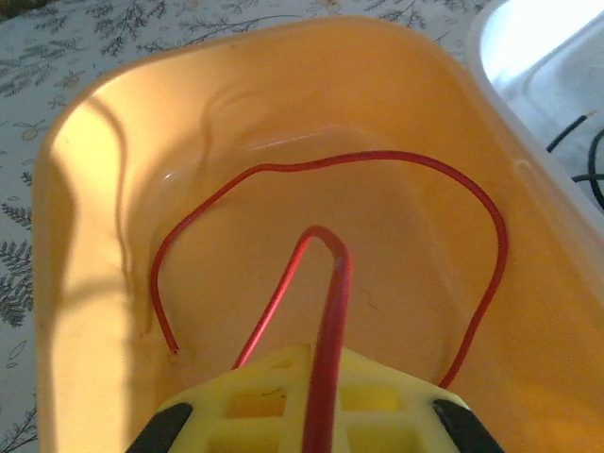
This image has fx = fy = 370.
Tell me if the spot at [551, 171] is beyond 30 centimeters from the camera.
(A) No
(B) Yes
(A)
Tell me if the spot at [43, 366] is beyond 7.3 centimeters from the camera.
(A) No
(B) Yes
(B)
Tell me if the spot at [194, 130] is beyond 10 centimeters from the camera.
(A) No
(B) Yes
(B)
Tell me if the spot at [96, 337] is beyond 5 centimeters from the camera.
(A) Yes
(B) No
(A)
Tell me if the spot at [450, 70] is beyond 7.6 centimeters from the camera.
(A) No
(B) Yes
(B)
